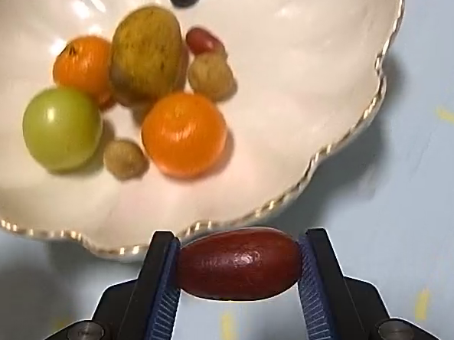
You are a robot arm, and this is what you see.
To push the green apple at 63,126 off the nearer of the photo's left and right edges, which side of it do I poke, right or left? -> right
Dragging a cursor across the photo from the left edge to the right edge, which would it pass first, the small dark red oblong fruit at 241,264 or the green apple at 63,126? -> the green apple
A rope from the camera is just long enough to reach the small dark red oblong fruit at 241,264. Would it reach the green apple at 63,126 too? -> no
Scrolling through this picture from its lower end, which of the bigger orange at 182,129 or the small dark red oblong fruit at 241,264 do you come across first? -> the small dark red oblong fruit
